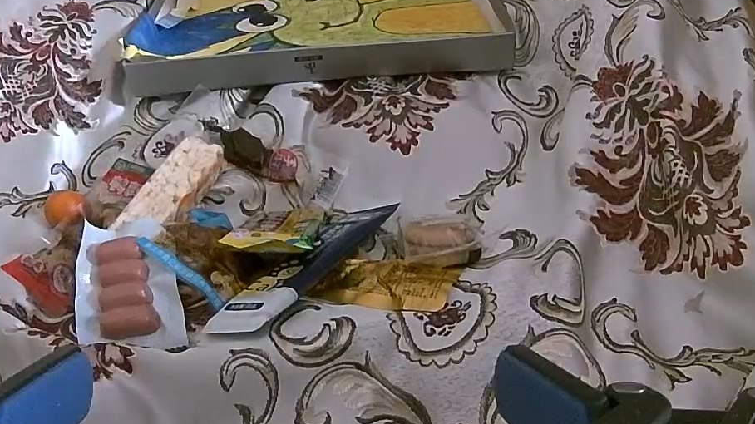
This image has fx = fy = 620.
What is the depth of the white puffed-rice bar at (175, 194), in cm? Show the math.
Physical span ≈ 3.6 cm
Endpoints: (152, 175), (191, 208)
Apparent span = √((191 - 152)² + (208 - 175)²) = 51 px
Distance = focal length · physical span / apparent span = 620 · 3.6 / 51 = 43.8 cm
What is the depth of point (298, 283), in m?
0.355
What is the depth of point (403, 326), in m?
0.318
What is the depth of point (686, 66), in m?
0.396
